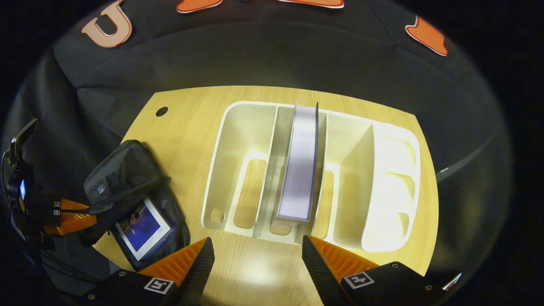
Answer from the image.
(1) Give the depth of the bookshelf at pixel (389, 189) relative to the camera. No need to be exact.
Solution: 217 mm
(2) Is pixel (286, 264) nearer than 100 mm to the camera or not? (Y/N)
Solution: N
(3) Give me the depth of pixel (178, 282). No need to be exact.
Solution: 58 mm
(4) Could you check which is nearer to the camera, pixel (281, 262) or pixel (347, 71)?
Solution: pixel (281, 262)
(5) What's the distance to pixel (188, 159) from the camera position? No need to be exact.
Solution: 435 mm
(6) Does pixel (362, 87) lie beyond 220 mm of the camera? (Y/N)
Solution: Y
